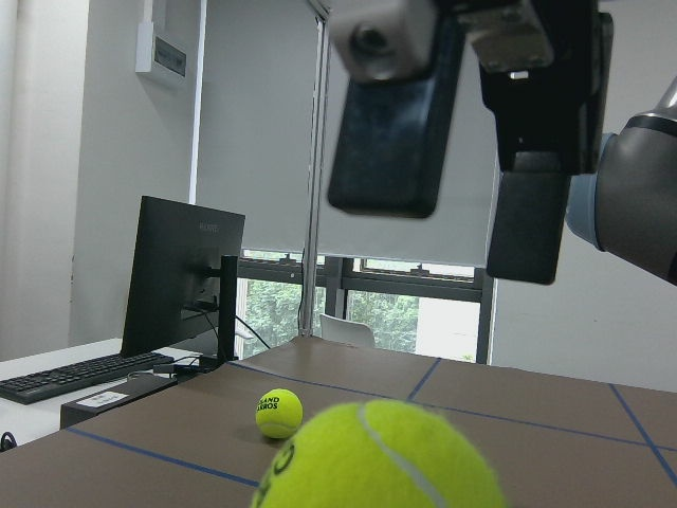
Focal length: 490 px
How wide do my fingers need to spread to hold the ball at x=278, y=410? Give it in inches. I'd estimate 2.5 inches.
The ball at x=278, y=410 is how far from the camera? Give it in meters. Its depth is about 0.687 meters.
